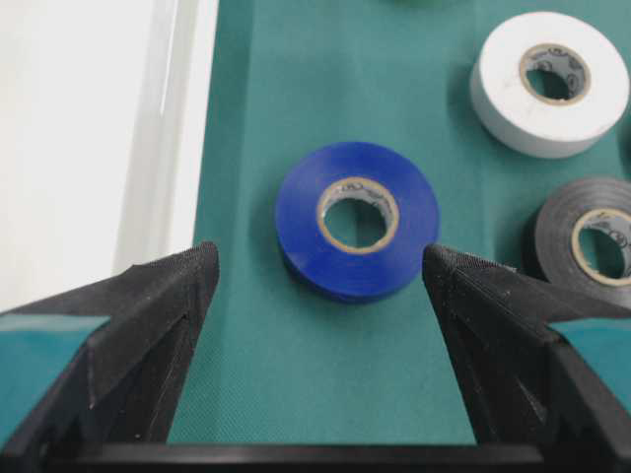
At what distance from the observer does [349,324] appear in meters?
0.28

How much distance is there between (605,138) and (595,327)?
0.860 ft

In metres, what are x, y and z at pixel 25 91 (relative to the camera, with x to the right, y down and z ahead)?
(-0.139, -0.070, 0.311)

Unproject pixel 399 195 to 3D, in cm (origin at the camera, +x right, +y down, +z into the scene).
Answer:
(4.3, -1.7, 28.5)

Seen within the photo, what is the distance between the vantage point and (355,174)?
28.8cm

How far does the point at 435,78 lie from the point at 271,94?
86mm

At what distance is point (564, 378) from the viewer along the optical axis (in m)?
0.09

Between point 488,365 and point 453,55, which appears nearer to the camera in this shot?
point 488,365

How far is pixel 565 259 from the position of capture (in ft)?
0.91

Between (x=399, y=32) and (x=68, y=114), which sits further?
(x=399, y=32)

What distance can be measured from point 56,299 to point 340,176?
0.18 meters

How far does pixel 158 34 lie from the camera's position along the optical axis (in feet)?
1.07

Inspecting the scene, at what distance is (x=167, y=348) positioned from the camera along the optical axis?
140mm

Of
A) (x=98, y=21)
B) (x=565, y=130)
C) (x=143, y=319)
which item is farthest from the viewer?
(x=98, y=21)

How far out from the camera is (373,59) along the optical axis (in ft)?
1.08

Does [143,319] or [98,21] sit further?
[98,21]

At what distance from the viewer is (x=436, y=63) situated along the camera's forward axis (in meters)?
0.33

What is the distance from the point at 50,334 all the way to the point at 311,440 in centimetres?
18.2

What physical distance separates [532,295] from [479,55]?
236mm

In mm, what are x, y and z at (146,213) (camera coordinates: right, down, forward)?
(-73, -9, 290)

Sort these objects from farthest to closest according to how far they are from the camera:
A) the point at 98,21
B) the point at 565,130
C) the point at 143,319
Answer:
the point at 98,21, the point at 565,130, the point at 143,319

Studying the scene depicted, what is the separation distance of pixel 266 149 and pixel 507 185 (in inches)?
4.71

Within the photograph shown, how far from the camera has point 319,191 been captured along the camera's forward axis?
0.28 m
